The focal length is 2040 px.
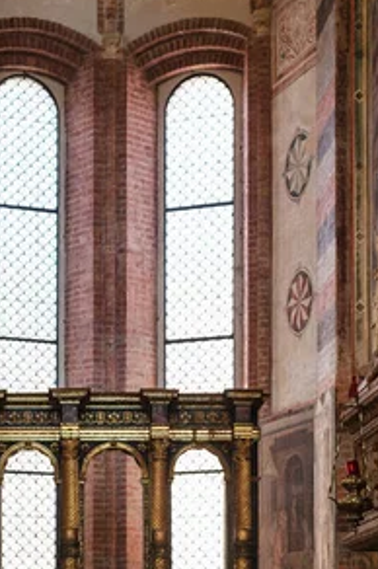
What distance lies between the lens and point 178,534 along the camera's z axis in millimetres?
25585

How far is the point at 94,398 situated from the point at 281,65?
557 cm

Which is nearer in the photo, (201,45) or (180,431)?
(180,431)

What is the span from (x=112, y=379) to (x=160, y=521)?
15.0ft

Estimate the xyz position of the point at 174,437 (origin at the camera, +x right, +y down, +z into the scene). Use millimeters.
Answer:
(-162, 1696, 22589)

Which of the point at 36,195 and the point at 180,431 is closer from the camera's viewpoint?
the point at 180,431

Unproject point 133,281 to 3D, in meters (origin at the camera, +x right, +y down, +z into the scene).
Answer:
(-0.73, -0.04, 26.81)

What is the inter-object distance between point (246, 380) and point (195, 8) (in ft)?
16.8

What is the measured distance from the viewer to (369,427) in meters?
15.3

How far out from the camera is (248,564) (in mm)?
21931

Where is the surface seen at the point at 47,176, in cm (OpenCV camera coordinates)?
(-191, -146, 2751)

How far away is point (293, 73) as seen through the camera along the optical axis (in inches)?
993

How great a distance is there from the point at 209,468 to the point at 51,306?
3.30 meters

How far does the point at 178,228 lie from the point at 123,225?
867 millimetres

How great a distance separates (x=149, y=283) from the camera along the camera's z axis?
27061 millimetres

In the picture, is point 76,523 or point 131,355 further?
point 131,355

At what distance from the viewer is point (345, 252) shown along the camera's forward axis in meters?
20.9

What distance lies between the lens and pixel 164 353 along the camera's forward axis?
2704 centimetres

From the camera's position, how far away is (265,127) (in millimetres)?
26009

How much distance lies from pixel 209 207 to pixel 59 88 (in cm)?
269

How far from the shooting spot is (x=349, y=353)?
20768 millimetres
